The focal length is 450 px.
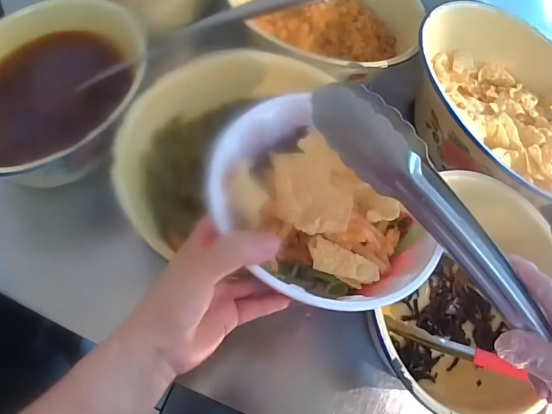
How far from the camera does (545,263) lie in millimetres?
420

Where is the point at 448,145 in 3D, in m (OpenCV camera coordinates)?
(0.197, -0.079, 0.487)

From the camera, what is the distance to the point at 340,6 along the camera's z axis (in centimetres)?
56.2

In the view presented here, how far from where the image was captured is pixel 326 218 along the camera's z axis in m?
0.284

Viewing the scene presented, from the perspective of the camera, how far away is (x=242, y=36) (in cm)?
46.1

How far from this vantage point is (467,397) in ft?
1.395

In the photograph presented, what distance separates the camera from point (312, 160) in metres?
0.283

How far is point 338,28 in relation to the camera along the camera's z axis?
0.545 m

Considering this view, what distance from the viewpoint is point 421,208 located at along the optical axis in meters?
0.251

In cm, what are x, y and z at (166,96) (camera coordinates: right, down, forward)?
(-10.4, -11.3, 42.5)

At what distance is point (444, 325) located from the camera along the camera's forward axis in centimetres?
46.4
